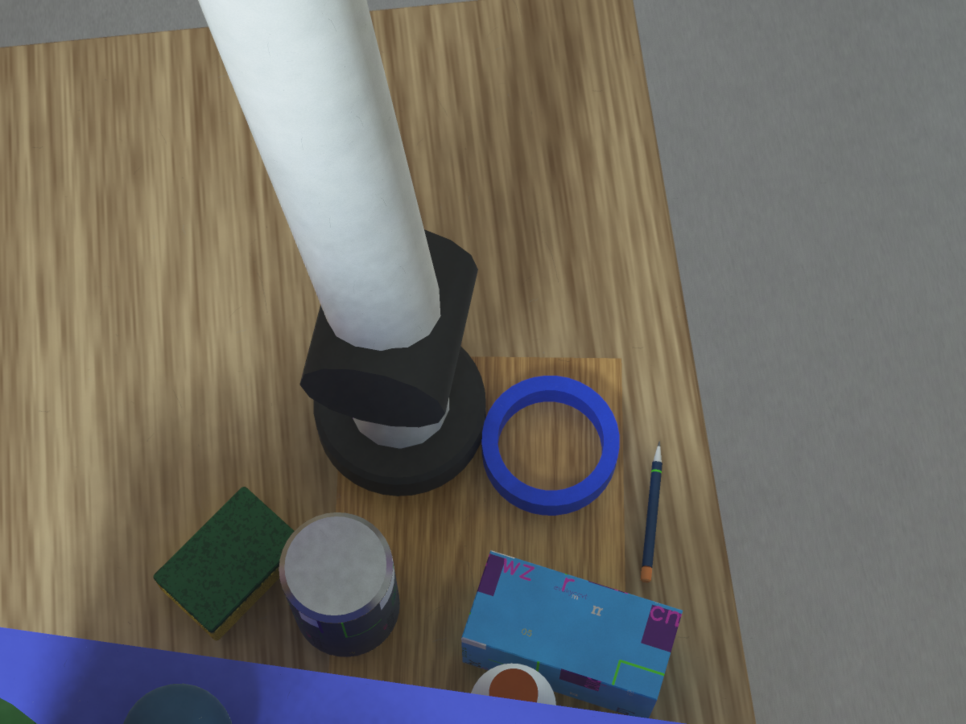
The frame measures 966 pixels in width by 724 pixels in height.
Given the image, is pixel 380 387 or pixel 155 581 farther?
pixel 155 581

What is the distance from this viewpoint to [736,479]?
2.100 m

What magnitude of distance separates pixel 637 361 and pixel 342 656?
1.008 feet

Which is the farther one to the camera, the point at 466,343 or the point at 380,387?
the point at 466,343

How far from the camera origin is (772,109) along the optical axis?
89.79 inches

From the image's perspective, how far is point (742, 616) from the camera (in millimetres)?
2040

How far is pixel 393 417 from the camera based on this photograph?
45.93 inches

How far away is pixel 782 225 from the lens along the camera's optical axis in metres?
2.221

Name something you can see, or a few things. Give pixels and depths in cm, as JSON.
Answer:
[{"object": "sponge", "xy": [226, 563], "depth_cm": 124.8}, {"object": "box", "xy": [571, 634], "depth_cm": 118.3}]

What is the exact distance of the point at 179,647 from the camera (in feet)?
4.127

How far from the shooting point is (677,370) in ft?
4.377

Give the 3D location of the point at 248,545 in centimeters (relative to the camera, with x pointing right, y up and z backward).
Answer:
(-16.3, -12.8, -125.2)

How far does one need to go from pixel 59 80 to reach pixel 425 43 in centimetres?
29.1

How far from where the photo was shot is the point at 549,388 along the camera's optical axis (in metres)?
1.302

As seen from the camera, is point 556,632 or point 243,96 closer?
point 243,96

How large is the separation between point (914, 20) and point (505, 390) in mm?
1229

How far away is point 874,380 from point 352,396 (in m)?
1.143

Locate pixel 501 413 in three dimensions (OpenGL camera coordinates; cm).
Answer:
(1.4, -3.7, -129.5)
